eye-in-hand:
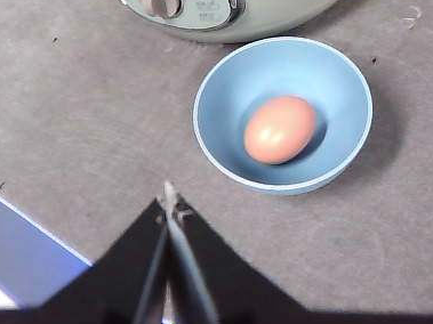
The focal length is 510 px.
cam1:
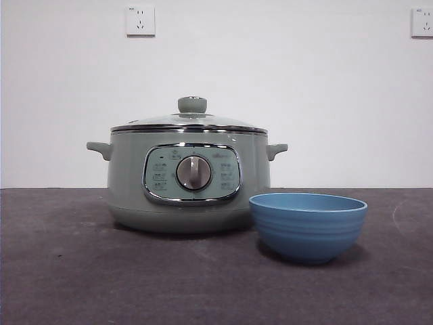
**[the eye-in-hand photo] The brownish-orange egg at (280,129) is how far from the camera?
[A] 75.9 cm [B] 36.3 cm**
[B]

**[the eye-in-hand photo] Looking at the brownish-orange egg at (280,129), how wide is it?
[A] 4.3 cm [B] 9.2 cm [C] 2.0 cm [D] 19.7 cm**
[A]

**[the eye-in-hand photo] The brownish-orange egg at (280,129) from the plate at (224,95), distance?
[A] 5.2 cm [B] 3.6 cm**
[A]

